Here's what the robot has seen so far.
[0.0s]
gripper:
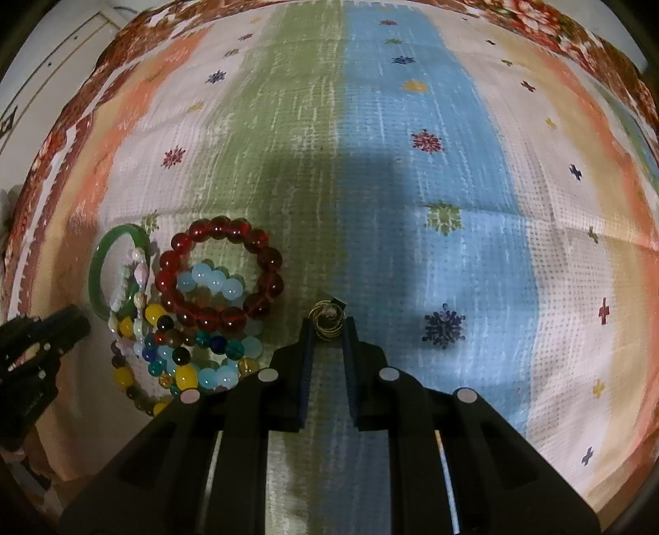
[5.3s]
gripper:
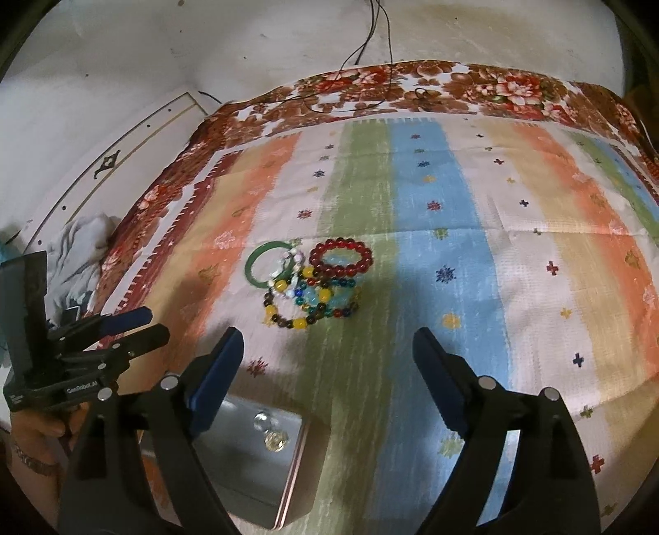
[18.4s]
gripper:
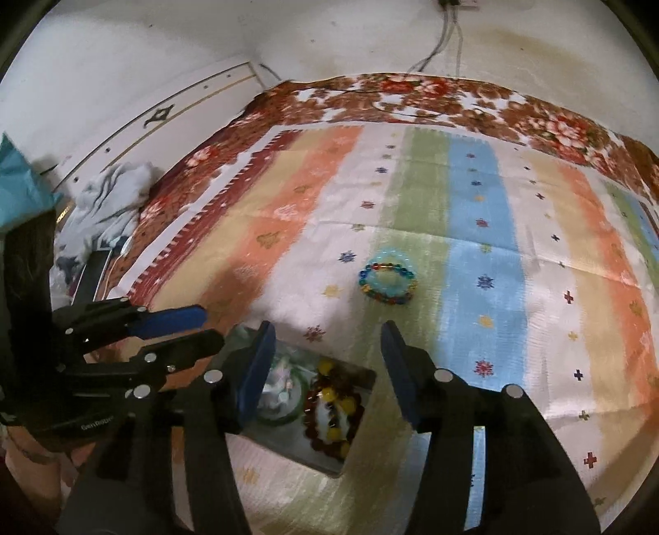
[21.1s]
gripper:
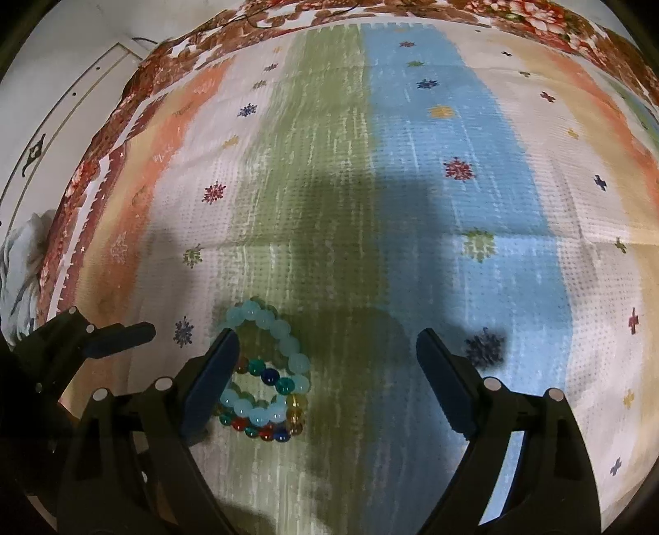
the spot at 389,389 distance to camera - 5 inches.
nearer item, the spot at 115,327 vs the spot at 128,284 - The spot at 115,327.
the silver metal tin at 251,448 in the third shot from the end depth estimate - 7 inches.
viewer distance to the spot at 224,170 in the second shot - 24 inches.
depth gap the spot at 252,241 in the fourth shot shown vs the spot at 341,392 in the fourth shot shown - 2 inches.
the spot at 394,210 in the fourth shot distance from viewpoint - 6 inches.
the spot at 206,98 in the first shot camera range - 7 inches.
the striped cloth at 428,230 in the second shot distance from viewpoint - 12 inches.
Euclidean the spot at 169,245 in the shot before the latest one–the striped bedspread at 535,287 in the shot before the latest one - 25 inches.
